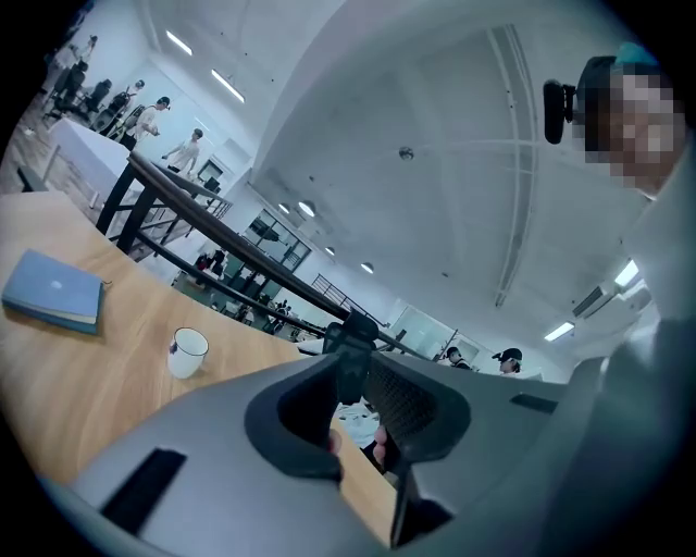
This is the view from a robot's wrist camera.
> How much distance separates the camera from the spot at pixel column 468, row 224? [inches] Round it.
102
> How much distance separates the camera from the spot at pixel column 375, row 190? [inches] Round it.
125
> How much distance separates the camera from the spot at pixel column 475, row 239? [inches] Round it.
108
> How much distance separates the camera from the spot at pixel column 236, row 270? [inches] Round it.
215
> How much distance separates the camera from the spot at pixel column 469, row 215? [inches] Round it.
96
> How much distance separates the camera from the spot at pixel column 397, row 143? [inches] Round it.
80
